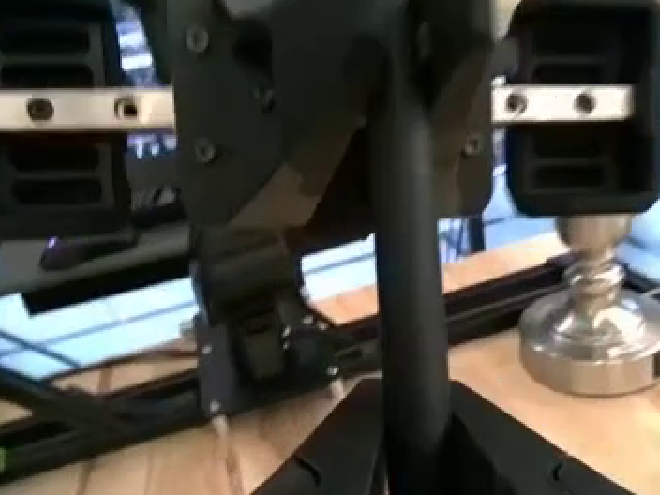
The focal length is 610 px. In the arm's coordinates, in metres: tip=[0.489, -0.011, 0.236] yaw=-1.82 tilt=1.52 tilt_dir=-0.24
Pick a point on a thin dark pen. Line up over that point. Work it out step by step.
Thin dark pen: at (415, 244)
Where the gripper would land: (418, 407)
Offset right in the picture ~ 0.003 m
Offset up in the picture ~ -0.005 m (as if seen from straight overhead; perspective puts the point's pixel above the landing spot)
Picture right, in the arm's axes = (cos(yaw), sin(yaw)) = (cos(-1.82), sin(-1.82)) = (-0.247, -0.969)
Picture up, in the arm's axes = (-sin(yaw), cos(yaw)) = (0.969, -0.247)
Move = offset right * picture right + offset up * picture up = 0.003 * (-0.247, -0.969) + (-0.005) * (0.969, -0.247) = (-0.006, -0.002) m
Target = tip + move = (0.489, -0.011) + (-0.006, -0.002) = (0.483, -0.013) m
Distance to move = sqrt((-0.006)**2 + (-0.002)**2) = 0.006 m
Lined up before moving (within 0.02 m)? 0.006 < 0.02, so yes
